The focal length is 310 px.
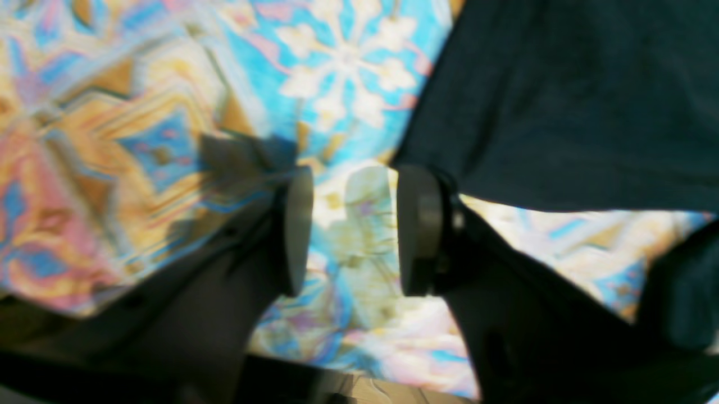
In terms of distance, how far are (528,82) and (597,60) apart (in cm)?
3.4

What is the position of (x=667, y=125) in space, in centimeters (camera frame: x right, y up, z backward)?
(14.9, 3.9, -14.9)

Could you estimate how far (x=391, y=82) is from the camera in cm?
13.6

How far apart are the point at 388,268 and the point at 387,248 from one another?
11 millimetres

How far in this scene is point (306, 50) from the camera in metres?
0.13

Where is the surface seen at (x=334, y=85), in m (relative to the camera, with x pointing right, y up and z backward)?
(-0.014, 0.053, -0.135)

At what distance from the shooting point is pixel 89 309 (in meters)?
0.15

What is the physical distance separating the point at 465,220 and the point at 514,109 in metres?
0.09

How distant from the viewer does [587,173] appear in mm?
151

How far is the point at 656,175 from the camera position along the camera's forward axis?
0.15m

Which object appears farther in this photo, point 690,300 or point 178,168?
point 690,300

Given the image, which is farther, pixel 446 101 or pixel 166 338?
pixel 446 101

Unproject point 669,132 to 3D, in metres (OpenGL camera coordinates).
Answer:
(0.151, 0.036, -0.149)

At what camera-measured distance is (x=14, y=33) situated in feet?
0.40

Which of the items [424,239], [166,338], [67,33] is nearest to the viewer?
[166,338]

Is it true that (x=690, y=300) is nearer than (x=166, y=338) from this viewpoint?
No

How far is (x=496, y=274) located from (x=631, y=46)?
0.477 feet

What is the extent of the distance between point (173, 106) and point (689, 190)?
25.5 cm

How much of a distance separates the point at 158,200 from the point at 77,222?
0.04 m

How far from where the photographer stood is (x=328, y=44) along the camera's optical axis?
131mm

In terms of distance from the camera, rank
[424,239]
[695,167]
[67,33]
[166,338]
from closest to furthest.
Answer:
[166,338]
[424,239]
[67,33]
[695,167]

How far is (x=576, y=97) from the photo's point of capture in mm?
143

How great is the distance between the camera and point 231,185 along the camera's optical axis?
0.14 meters
